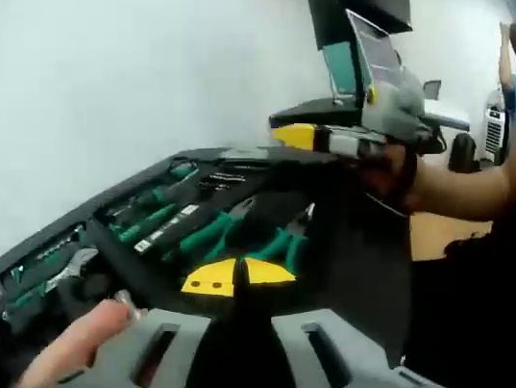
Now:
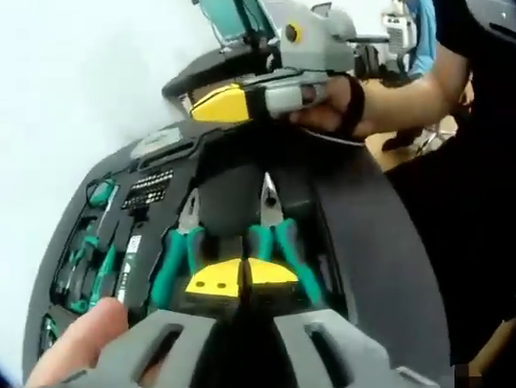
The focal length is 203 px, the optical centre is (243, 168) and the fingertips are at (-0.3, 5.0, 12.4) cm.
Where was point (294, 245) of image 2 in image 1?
[297, 254]
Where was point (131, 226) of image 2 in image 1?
[194, 198]
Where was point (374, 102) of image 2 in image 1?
[422, 176]
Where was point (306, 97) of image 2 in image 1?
[360, 150]
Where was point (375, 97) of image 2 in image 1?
[424, 171]
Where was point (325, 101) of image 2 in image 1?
[382, 163]
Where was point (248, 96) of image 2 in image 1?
[315, 133]
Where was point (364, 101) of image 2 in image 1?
[415, 173]
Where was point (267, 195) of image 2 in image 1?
[302, 217]
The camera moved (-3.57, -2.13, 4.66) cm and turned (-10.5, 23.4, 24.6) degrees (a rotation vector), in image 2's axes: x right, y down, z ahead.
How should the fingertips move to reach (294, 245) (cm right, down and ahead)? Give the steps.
Match in image 1: (297, 254)
Lens distortion: too large to triangulate
Depth by eye ≈ 12.9 cm
Right of the camera ≈ 3.5 cm
Down from the camera ≈ 5.2 cm
From the fingertips = (right, down, depth) − fingertips = (3.5, 5.2, 12.9) − (-0.3, 5.0, 12.4) = (3.8, 0.2, 0.5) cm
Between the fingers? maybe
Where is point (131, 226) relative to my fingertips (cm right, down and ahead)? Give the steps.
Match in image 1: (194, 198)
Lens distortion: too large to triangulate
Depth by eye ≈ 20.5 cm
Right of the camera ≈ -13.2 cm
Down from the camera ≈ 6.8 cm
From the fingertips = (right, down, depth) − fingertips = (-13.2, 6.8, 20.5) − (-0.3, 5.0, 12.4) = (-12.9, 1.8, 8.1) cm
Between the fingers? no
